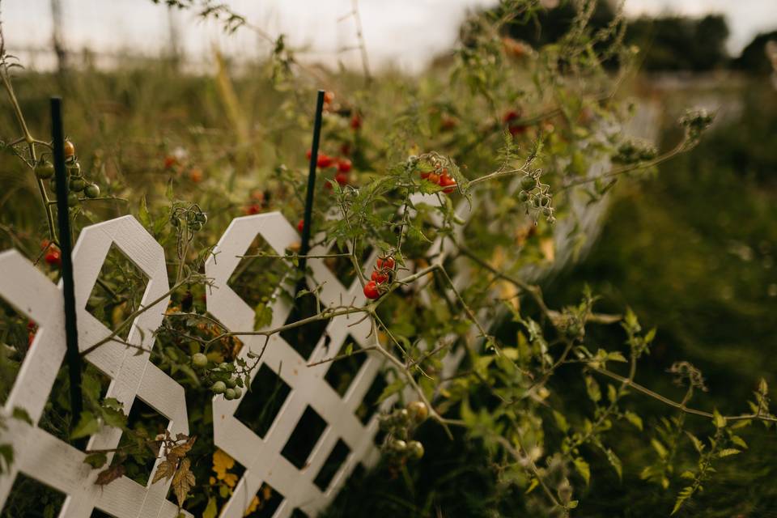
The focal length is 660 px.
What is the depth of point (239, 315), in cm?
96.1
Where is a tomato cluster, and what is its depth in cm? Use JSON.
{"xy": [403, 432], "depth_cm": 102.3}
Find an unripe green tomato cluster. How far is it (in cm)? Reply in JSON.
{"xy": [72, 176], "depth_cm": 82.4}
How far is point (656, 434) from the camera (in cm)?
137.3
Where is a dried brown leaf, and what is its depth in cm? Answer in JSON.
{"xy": [183, 481], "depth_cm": 86.7}
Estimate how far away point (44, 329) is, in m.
0.730
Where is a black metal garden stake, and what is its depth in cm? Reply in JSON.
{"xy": [65, 262], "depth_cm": 73.3}
